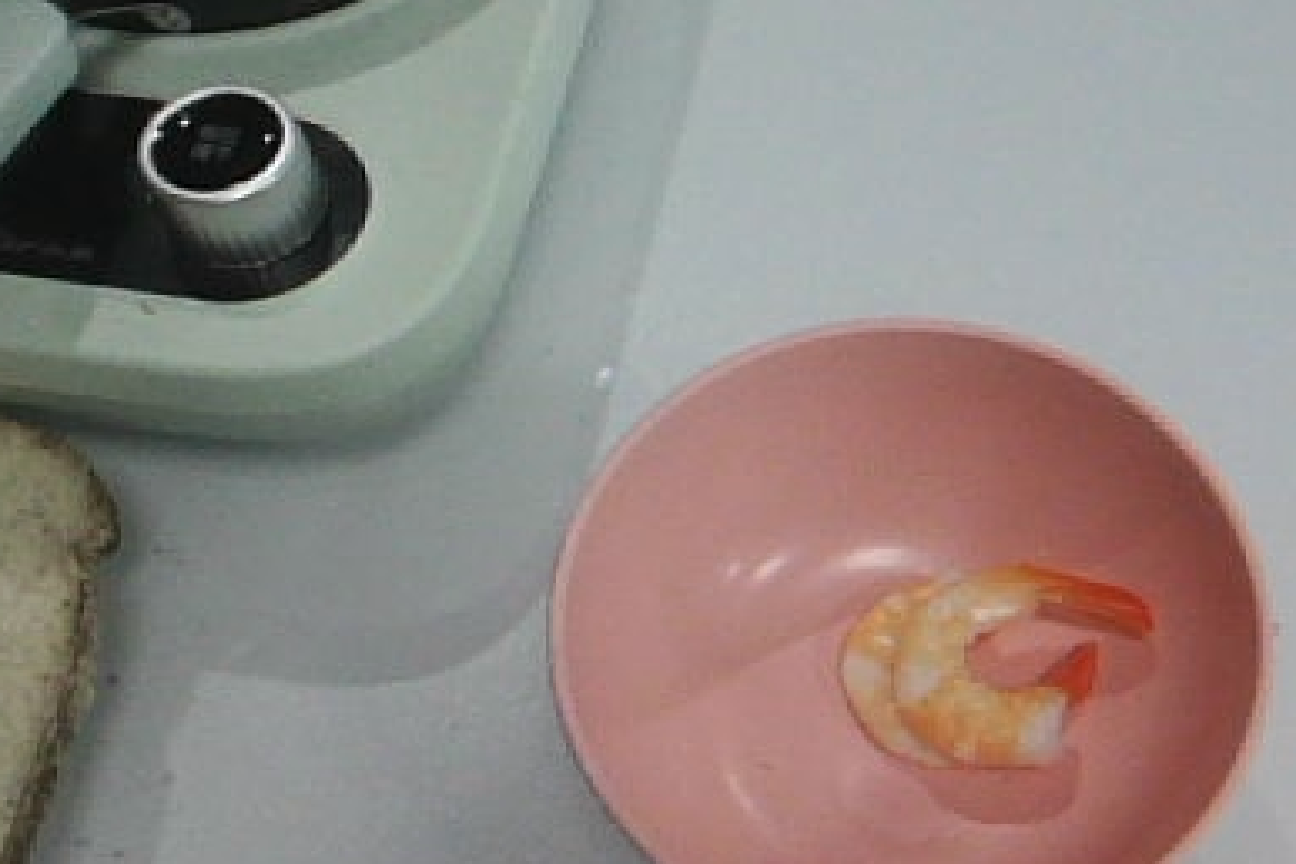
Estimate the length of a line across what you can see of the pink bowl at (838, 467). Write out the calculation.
Real size ≈ 13.3 cm
Edge pixels: (554, 642), (1267, 642)
Apparent size = 1267 - 554 = 713 px
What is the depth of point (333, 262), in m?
0.345
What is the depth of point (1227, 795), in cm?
28.8
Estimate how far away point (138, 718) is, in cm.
36.4
